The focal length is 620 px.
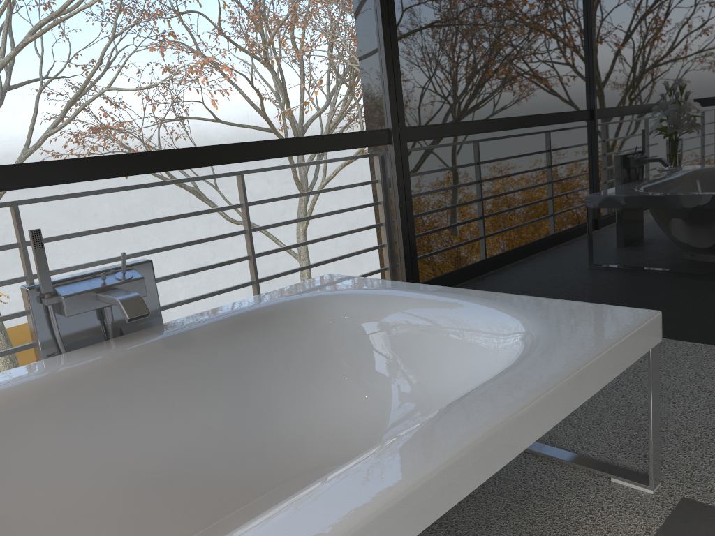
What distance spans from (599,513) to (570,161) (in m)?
1.79

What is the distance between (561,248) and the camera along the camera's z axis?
3.10 metres

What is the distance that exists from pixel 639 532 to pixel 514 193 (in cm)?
197

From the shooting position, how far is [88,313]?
6.39 ft

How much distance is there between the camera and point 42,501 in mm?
1570

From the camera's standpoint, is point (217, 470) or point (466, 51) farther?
point (466, 51)

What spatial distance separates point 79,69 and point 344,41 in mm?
12585

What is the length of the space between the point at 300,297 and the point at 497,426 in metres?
1.22

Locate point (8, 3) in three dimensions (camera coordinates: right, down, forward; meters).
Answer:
(-6.79, -5.03, 12.03)

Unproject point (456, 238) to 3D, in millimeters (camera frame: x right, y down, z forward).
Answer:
(566, -135, 3549)

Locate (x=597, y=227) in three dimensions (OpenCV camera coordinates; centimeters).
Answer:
(114, -16, 294)

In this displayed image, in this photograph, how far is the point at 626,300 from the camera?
292 cm

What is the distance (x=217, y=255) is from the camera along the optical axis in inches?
175

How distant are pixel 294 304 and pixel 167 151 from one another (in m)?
0.99

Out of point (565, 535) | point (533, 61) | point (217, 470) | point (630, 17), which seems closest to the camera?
point (565, 535)

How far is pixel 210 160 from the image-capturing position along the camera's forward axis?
2828mm

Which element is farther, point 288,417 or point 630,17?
point 630,17

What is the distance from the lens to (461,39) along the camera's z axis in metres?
3.25

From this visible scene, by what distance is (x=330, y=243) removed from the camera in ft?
17.0

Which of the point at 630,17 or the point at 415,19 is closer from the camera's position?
the point at 630,17

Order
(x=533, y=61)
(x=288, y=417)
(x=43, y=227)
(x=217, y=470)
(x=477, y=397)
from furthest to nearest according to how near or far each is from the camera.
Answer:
(x=43, y=227) → (x=533, y=61) → (x=288, y=417) → (x=217, y=470) → (x=477, y=397)

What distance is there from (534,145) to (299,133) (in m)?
15.2

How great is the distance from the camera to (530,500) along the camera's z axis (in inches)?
68.0
